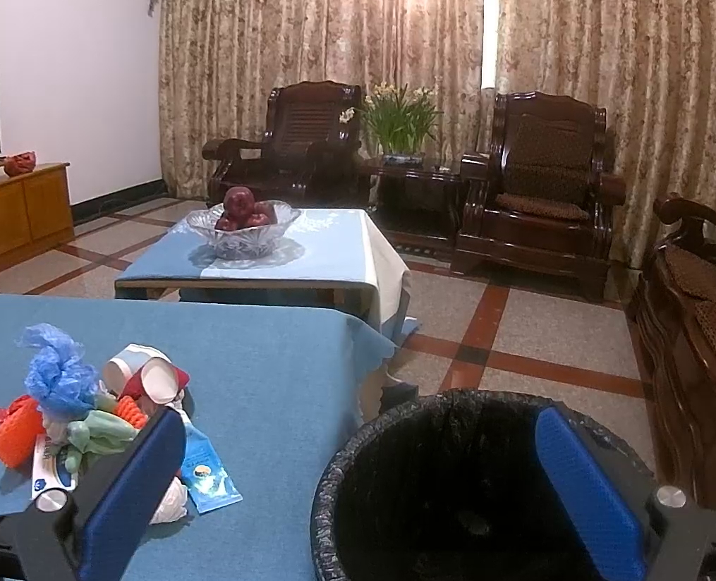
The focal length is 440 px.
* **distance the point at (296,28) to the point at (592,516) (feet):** 11.5
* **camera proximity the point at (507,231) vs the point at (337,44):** point at (507,231)
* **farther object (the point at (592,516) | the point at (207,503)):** point at (207,503)
